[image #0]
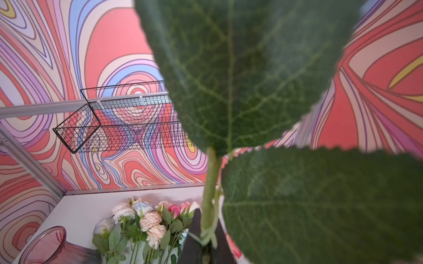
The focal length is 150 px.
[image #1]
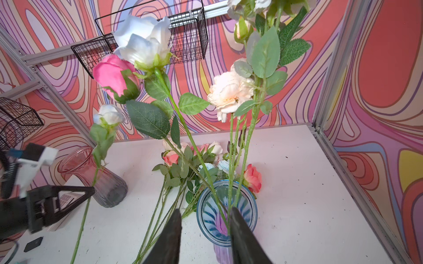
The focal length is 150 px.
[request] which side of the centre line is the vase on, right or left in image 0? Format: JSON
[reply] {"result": "left"}
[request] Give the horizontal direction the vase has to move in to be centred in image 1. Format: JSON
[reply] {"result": "right"}
